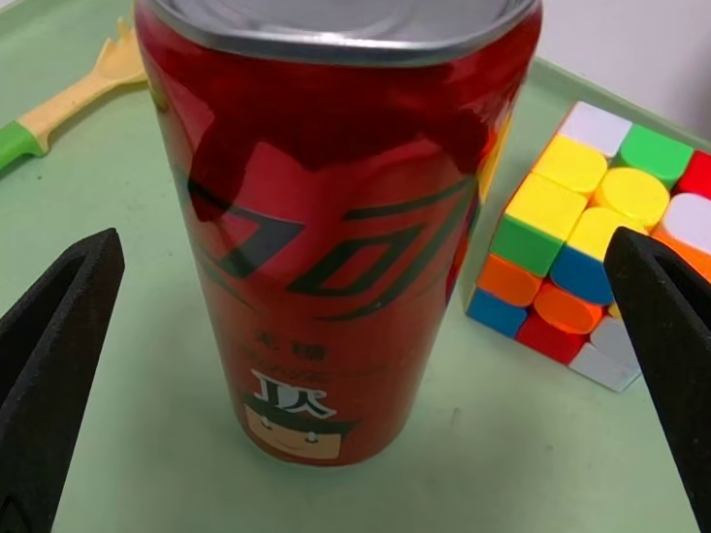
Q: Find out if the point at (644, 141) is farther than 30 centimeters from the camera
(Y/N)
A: N
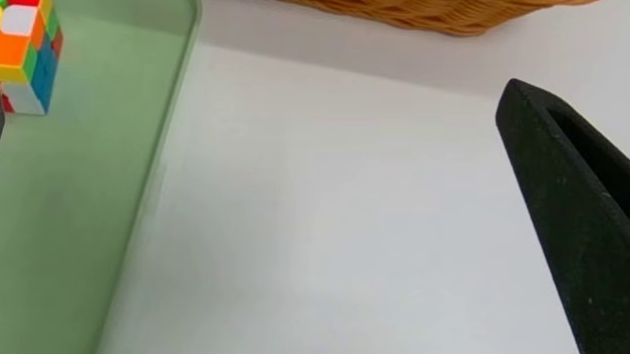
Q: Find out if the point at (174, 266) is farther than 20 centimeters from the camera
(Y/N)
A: Y
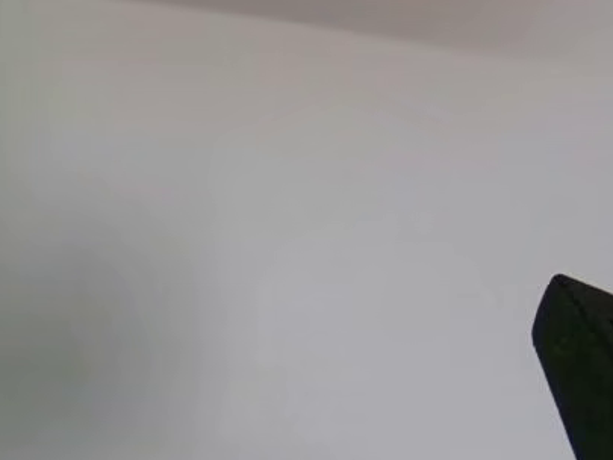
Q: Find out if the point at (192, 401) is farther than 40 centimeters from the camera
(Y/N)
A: N
